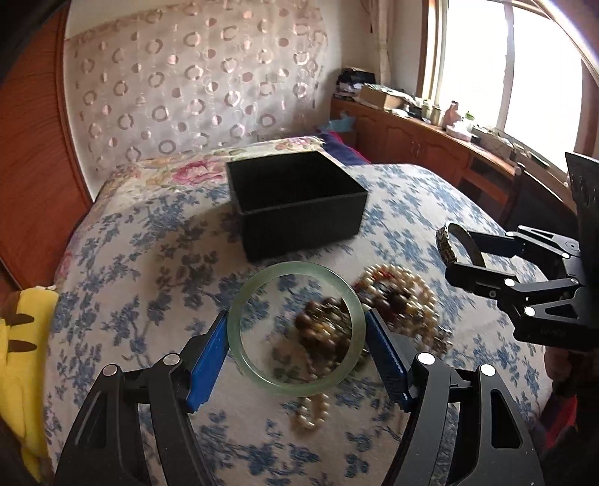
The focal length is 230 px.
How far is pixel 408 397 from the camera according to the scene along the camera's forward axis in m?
0.06

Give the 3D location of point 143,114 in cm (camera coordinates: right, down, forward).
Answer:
(-130.0, -117.3, 133.1)

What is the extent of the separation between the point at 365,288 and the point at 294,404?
0.12 m

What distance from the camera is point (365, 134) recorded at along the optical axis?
1.70m

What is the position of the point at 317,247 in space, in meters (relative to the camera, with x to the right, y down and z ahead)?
(0.019, -0.007, 0.241)

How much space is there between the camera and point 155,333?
160 mm

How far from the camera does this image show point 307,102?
1.84 metres

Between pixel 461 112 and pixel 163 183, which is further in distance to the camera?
pixel 461 112

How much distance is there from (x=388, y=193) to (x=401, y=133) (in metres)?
1.41

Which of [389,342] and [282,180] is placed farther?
[282,180]

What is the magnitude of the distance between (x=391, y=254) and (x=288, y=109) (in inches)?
82.50

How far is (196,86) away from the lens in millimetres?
1389

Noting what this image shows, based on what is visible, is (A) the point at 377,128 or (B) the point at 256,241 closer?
(B) the point at 256,241

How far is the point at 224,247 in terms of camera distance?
237mm

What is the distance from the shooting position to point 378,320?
0.338ft

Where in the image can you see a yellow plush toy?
(22, 336)

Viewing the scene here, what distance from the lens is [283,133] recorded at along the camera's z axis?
78.16 inches

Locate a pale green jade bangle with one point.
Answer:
(239,347)

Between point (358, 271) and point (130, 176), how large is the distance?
1300 millimetres

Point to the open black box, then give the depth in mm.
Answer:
(299, 217), 204 mm

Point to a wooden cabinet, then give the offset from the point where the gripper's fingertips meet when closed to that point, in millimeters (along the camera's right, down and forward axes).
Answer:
(431, 145), offset (840, -727, 1044)
